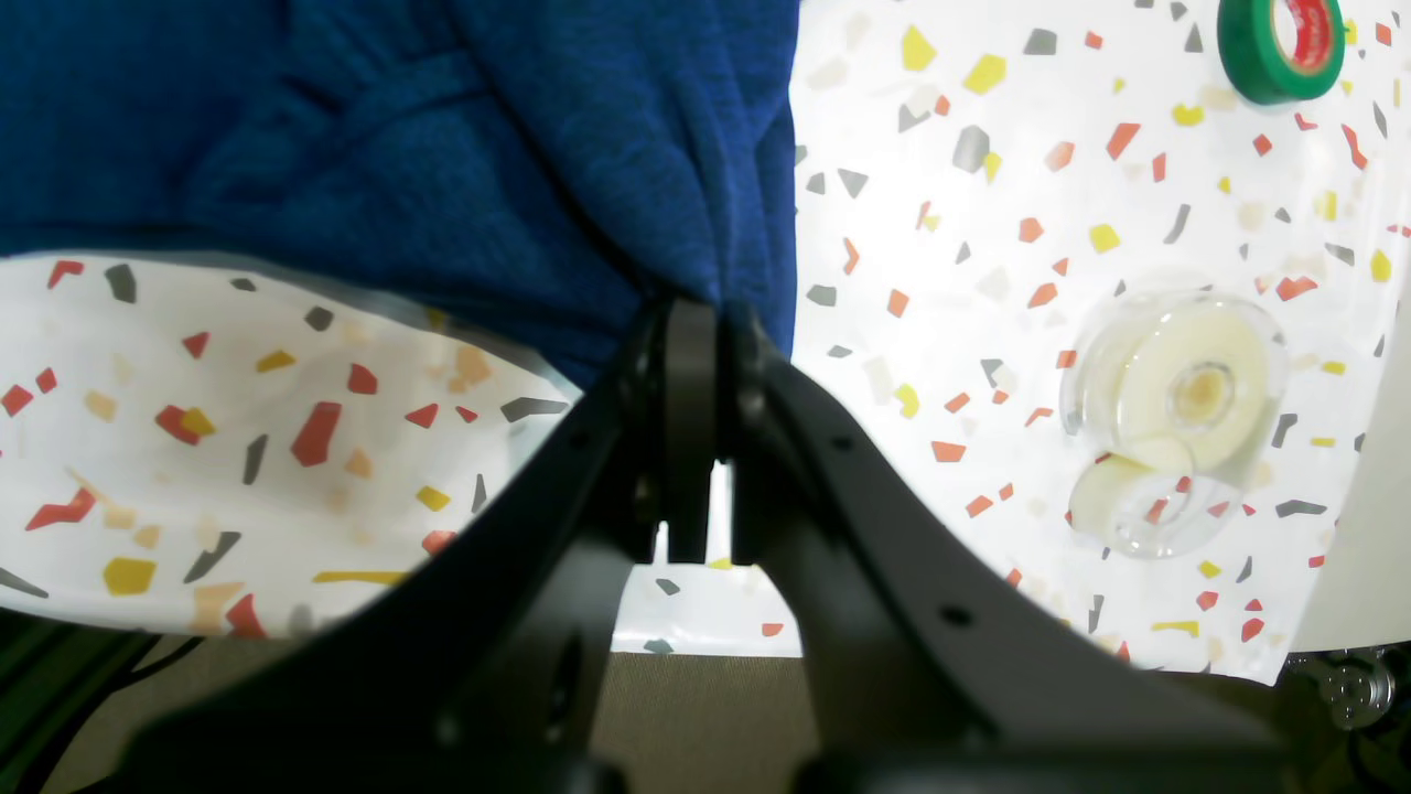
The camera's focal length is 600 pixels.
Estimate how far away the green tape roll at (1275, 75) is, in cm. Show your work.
Actual size ≈ 4.3 cm
Edge pixels: (1219, 52), (1344, 52)
Size in pixels = 1344 - 1219 = 125 px
Distance from the camera = focal length * actual size / size in pixels = 600 * 4.3 / 125 = 20.6 cm
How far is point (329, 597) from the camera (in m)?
0.180
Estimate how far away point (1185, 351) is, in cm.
21.9
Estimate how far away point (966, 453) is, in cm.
22.4
